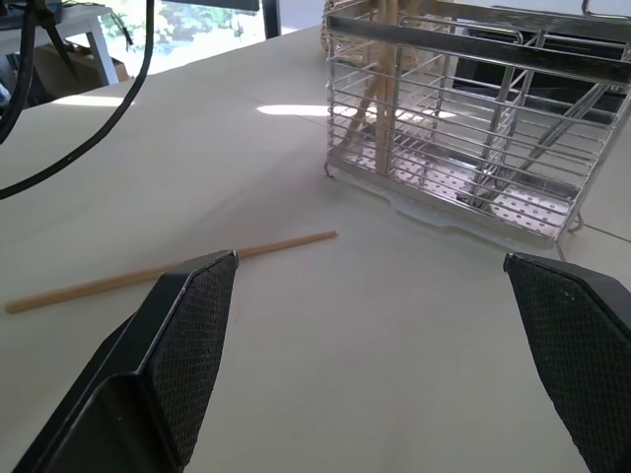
Give the depth of the spot at pixel (105, 280) relative to the camera.
Options: 27.0 cm | 7.1 cm | 13.8 cm | 3.6 cm
-> 27.0 cm
Is it more than 4.1 cm from the camera to the spot at pixel (213, 292)?
Options: No | Yes
-> Yes
depth from camera for the spot at pixel (571, 414)
Options: 25.7 cm | 7.4 cm | 13.8 cm
-> 7.4 cm
For this photo, is the spot at pixel (536, 347) or the spot at pixel (187, 235) closer to the camera?
Options: the spot at pixel (187, 235) | the spot at pixel (536, 347)
-> the spot at pixel (536, 347)
Find the depth of the spot at pixel (258, 207).
Options: 59.0 cm | 34.3 cm | 19.9 cm | 101.4 cm
-> 34.3 cm
